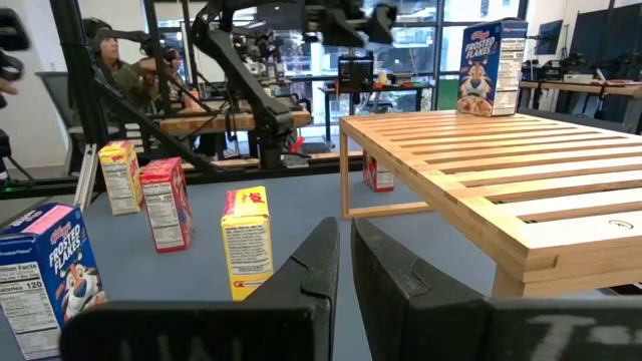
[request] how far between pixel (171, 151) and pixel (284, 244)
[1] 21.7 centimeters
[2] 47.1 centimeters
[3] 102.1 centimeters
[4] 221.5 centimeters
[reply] 2
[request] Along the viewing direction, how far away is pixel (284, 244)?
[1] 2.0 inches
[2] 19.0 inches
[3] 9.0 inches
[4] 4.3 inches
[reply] 2
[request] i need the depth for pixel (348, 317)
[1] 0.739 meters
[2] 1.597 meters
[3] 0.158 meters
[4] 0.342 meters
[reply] 4
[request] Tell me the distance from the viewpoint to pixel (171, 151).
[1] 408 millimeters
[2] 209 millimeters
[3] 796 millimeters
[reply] 3
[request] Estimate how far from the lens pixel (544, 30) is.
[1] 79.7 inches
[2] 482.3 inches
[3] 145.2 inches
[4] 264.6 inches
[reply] 3
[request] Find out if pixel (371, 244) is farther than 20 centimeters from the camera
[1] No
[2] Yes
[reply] 1
